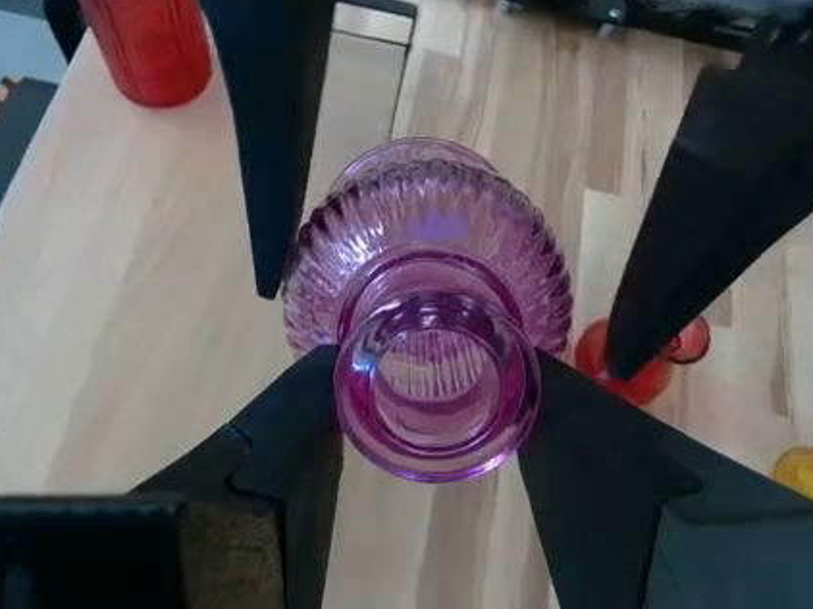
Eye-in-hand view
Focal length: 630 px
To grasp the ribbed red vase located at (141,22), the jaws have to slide left.
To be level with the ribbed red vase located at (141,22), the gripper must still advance twenty-four centimetres.
